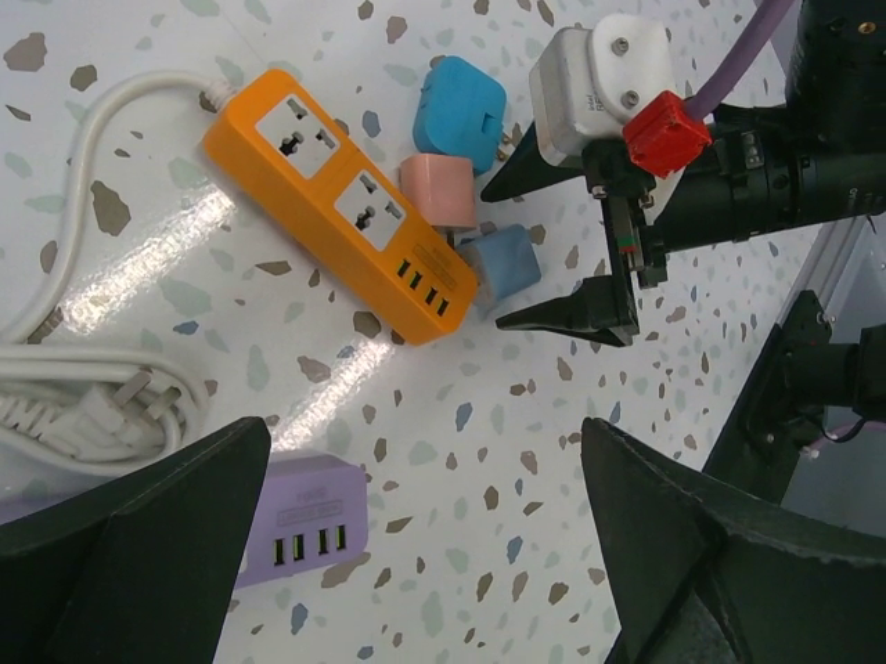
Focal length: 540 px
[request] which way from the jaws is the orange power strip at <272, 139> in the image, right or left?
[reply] Left.
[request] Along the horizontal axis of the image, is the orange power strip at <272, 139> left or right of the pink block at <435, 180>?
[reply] Left.
